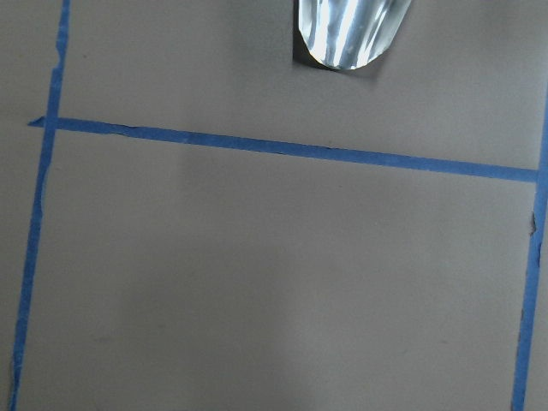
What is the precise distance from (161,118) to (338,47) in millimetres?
154

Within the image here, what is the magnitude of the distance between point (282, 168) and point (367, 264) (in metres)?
0.103

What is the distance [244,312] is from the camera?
1.055 feet

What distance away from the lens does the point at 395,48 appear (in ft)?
1.053

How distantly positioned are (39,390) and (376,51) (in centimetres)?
38.7

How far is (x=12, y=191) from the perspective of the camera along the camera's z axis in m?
0.331

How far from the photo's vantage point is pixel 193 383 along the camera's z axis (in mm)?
322

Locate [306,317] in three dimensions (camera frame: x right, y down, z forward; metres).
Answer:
(0.026, 0.091, 0.320)

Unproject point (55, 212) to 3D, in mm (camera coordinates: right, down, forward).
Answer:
(-183, 7, 329)

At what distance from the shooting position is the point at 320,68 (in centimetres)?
32.3

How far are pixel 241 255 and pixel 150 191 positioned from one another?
0.092 m

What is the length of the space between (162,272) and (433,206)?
226 millimetres

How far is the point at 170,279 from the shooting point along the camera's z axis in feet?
1.065

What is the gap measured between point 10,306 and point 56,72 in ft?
0.655

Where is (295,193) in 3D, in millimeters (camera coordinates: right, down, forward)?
(17, -8, 322)

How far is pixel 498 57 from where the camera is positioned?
318 mm

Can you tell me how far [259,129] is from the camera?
324 mm

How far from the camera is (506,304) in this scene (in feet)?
1.030
